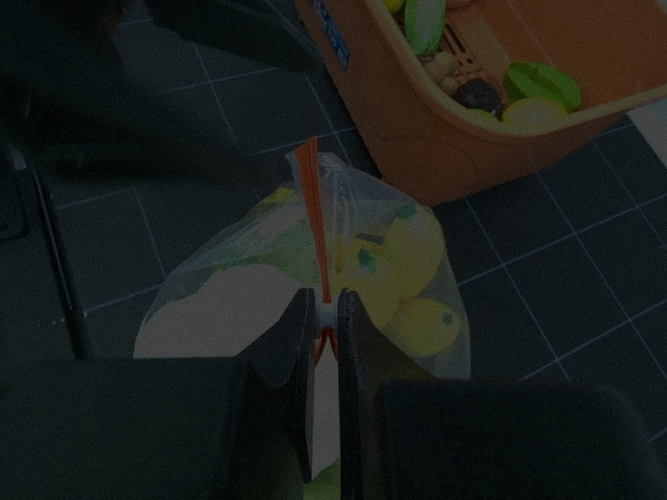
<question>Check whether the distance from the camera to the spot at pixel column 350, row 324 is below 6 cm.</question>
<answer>no</answer>
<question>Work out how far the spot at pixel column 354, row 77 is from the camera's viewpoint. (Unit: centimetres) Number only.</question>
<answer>39.2</answer>
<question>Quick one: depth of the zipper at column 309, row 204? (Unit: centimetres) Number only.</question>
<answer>15.7</answer>
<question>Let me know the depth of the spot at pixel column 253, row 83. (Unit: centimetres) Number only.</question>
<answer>46.0</answer>
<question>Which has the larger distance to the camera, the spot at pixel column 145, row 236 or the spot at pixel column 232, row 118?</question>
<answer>spot at pixel column 232, row 118</answer>
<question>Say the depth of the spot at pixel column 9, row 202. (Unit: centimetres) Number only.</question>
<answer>35.9</answer>
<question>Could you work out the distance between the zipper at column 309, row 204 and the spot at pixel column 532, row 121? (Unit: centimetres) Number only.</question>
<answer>33.8</answer>
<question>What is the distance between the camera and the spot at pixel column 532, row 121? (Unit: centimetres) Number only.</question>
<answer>40.2</answer>
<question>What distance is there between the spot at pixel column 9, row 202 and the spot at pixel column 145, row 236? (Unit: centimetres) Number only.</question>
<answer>11.8</answer>
